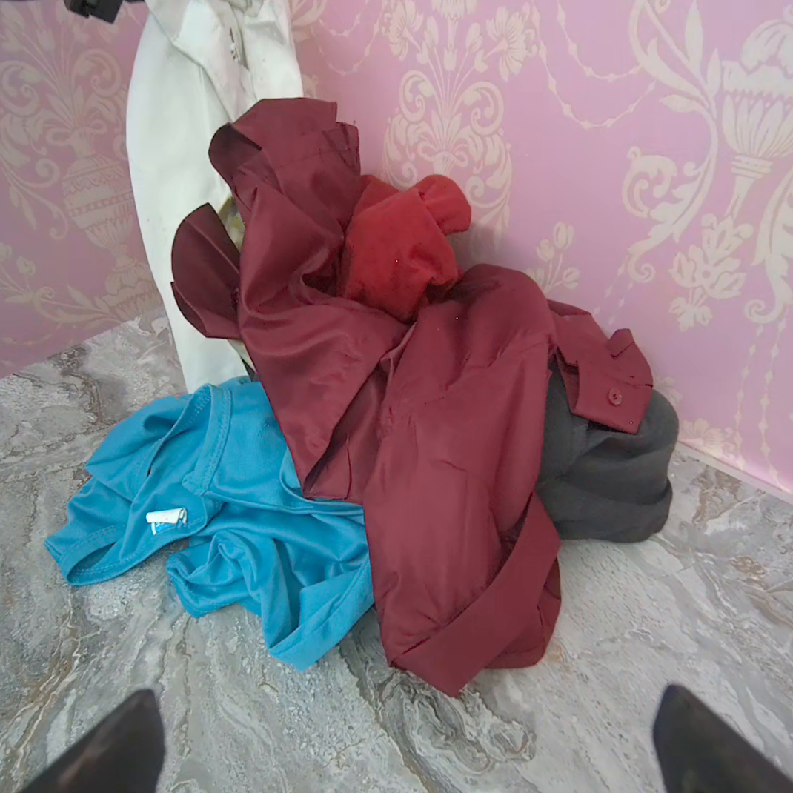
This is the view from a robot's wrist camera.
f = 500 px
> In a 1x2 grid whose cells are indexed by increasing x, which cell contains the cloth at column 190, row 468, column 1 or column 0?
column 0
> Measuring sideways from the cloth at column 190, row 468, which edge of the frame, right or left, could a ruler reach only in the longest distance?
right
